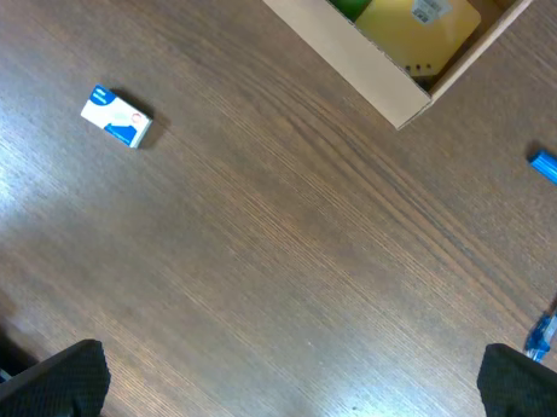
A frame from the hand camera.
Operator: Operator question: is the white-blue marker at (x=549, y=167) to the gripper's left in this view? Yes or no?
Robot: no
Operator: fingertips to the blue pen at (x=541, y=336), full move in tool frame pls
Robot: right 21.2 centimeters / down 16.2 centimeters / forward 19.2 centimeters
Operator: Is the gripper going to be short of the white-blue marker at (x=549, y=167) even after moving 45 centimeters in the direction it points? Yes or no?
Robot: no
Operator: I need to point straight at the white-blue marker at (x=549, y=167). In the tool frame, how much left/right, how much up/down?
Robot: right 20.7 centimeters / down 2.5 centimeters
